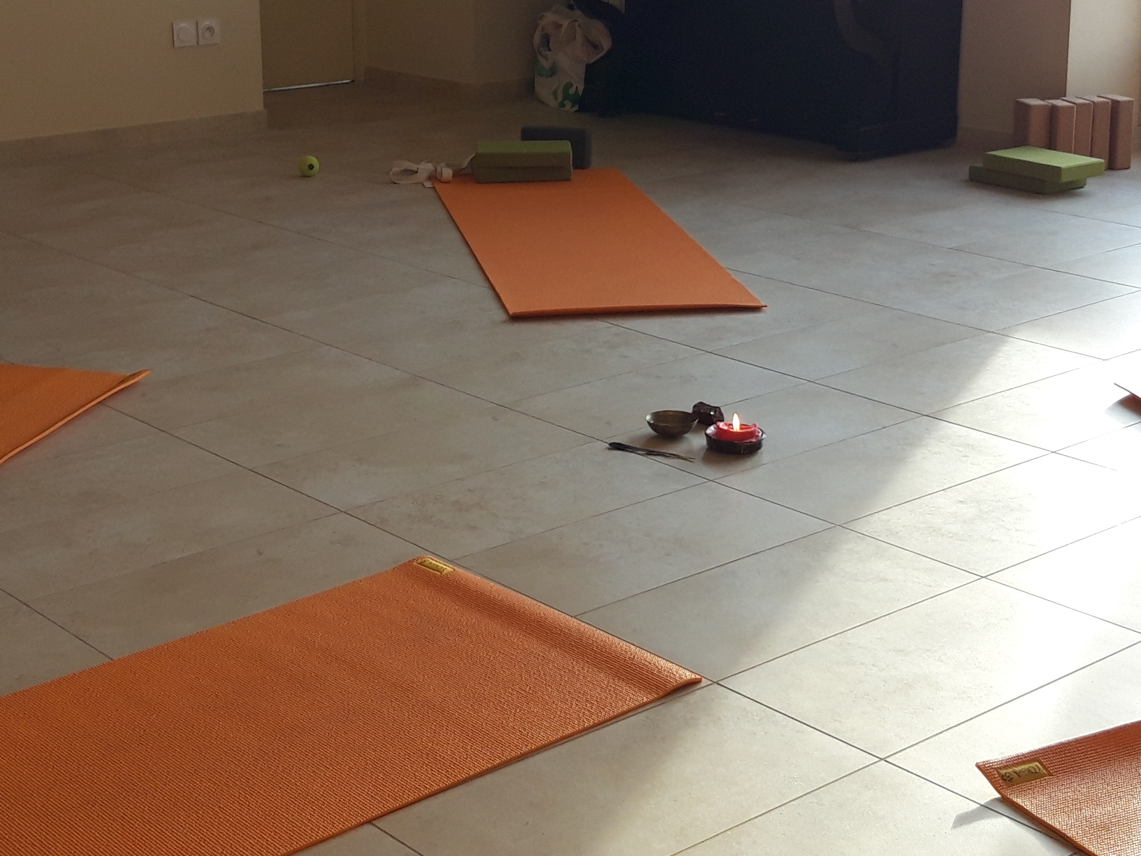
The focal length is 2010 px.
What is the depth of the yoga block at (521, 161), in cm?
646.4
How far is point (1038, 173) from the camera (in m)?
6.242
